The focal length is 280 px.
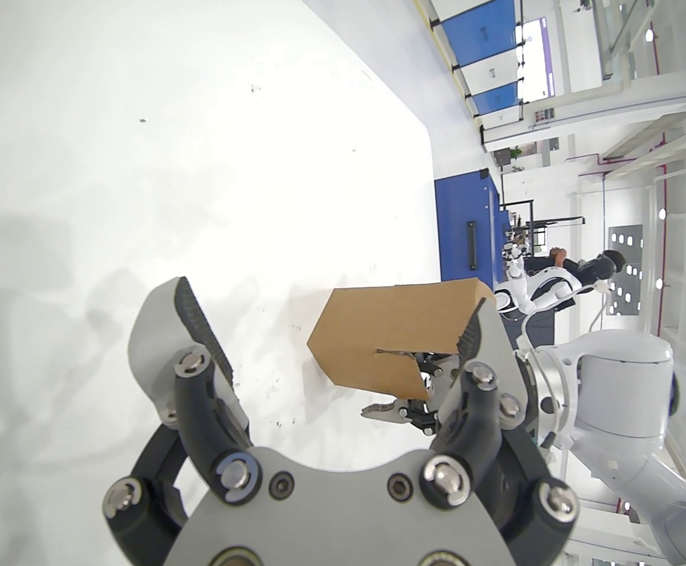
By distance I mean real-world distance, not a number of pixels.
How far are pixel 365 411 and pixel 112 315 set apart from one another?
244mm

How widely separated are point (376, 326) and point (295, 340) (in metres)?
0.080

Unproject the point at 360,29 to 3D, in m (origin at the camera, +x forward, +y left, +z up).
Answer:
(1.893, -0.118, 1.747)

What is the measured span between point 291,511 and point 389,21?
3266 millimetres

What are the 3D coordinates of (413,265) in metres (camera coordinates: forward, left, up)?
(0.589, -0.149, 0.036)

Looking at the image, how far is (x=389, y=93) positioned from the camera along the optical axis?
512 mm

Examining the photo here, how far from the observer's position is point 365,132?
42.5 centimetres

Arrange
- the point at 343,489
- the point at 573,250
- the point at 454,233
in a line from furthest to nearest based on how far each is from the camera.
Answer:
the point at 573,250
the point at 454,233
the point at 343,489

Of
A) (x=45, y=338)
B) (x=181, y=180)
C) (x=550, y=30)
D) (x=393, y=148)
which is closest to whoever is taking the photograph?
(x=45, y=338)

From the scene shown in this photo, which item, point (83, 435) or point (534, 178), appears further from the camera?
point (534, 178)

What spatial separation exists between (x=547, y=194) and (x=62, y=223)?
300.62 inches

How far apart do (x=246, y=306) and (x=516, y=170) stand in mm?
7632

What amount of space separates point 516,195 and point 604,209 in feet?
5.535

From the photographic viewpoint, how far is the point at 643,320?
5.021 metres

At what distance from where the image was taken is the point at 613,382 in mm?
219

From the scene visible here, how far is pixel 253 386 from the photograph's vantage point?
0.228 metres

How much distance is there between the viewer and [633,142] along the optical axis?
5.161m

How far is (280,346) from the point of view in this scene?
0.846 feet

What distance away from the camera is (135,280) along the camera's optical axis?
159mm

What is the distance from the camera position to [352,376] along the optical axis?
0.293 m

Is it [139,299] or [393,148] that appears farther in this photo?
[393,148]

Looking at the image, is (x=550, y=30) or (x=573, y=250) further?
(x=573, y=250)

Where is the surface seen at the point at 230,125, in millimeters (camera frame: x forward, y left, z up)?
(220, 89, 126)
